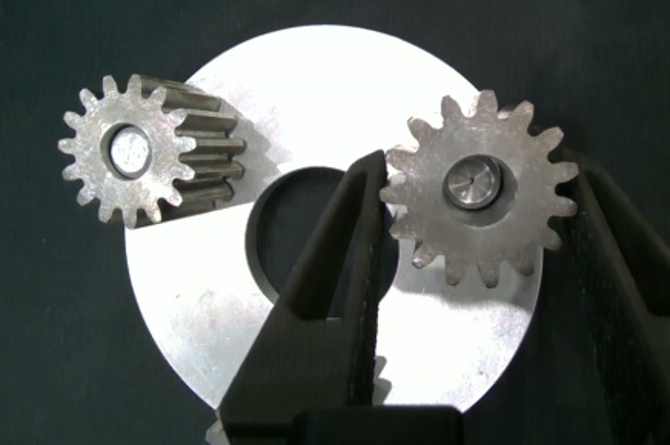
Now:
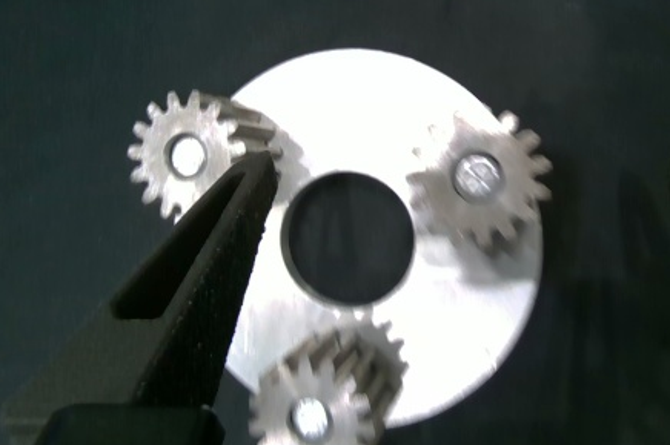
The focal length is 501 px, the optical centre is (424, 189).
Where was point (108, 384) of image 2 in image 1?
on the gripper
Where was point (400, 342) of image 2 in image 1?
[382, 361]
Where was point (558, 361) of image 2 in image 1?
[562, 379]
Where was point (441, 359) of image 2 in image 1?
[431, 380]
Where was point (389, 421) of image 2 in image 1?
out of view
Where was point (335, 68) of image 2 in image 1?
[306, 45]
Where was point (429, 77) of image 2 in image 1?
[416, 58]
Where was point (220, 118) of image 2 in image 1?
[166, 107]
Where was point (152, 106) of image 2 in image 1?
[85, 93]
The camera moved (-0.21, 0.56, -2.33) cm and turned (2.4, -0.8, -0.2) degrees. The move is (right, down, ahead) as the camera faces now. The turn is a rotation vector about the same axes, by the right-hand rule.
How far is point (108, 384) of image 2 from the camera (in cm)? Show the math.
Match in image 1: it moves with the camera, so can't triangulate
Estimated depth ~ 6.7 cm
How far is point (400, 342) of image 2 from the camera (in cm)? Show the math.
Match in image 1: (382, 361)
Lens distortion: small
Corrected for the turn = (382, 361) rotated by (-2.4, 0.8, 0.2) degrees = (388, 384)
Disparity in y = 384 - 342 = 42 px
Pixels from centre = 384 - 189 = 195 px
Depth = (focal length * move down - pixels from centre * move ahead) / disparity = (501 * 0.56 - 195 * (-2.33)) / 42 = (280.56 - (-454.35)) / 42 = 734.91 / 42 = 17.5 cm
